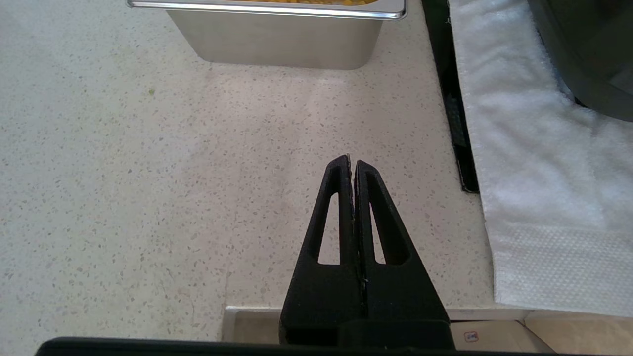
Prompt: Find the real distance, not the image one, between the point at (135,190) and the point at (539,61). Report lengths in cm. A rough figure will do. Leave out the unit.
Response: 45

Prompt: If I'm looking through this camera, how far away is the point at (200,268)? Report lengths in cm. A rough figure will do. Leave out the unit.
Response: 28

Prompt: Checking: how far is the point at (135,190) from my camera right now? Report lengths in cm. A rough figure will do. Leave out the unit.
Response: 31

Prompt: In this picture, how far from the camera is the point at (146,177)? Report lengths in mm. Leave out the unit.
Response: 317

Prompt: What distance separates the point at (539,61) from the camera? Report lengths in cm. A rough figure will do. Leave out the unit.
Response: 35

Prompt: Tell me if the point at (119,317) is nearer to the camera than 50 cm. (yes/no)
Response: Yes

